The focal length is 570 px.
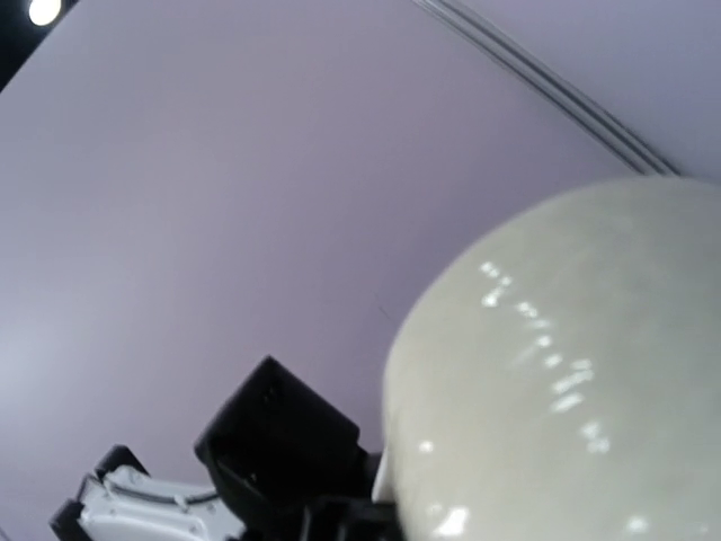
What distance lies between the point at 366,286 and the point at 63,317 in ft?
1.375

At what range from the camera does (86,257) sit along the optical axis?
74.6cm

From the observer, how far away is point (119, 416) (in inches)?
28.89

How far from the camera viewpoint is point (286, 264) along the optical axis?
76.4 centimetres

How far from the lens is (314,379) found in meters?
0.757

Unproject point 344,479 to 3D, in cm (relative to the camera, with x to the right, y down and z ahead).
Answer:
(-0.5, 9.3, 24.9)

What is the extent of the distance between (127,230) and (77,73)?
24.8 cm

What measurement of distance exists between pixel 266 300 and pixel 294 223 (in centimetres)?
10.9

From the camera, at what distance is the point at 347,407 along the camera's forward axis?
0.757 m

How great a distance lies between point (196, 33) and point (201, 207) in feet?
0.847

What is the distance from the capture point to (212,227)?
2.496 feet

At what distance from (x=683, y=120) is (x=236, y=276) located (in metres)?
0.631

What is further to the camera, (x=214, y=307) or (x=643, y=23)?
(x=214, y=307)

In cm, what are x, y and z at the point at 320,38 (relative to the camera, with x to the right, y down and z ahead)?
(-4.9, -33.3, 79.1)

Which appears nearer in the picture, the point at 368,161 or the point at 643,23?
the point at 643,23

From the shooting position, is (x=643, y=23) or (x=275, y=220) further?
(x=275, y=220)

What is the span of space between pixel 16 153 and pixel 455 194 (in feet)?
2.069

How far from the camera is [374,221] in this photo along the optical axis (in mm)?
776

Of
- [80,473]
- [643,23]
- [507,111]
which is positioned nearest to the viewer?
[643,23]

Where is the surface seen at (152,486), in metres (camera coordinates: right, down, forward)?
(-0.149, 0.159, 0.395)

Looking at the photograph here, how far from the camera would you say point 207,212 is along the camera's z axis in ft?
2.499

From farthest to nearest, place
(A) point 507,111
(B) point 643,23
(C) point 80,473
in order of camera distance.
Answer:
1. (A) point 507,111
2. (C) point 80,473
3. (B) point 643,23

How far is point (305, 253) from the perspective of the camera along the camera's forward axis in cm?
76.6
